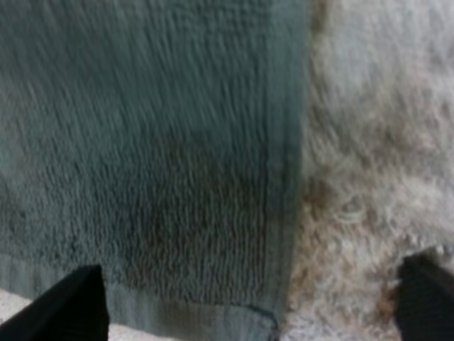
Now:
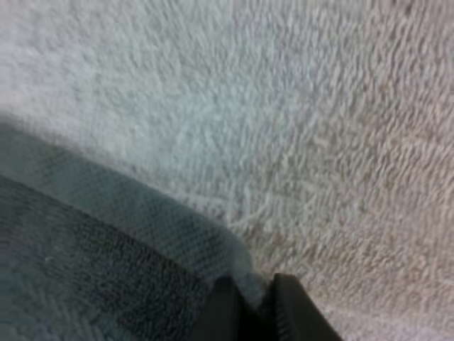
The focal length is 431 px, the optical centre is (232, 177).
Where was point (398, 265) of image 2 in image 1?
out of view
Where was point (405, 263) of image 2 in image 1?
out of view
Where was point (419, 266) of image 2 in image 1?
out of view
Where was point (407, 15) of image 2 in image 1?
out of view
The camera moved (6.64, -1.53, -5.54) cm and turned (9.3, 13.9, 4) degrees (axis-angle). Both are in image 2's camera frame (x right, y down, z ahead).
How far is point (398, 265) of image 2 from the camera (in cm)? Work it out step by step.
Match in image 1: out of view, so can't triangulate
Depth ≈ 15.6 cm
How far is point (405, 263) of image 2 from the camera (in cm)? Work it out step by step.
Match in image 1: out of view, so can't triangulate
Depth ≈ 15.6 cm
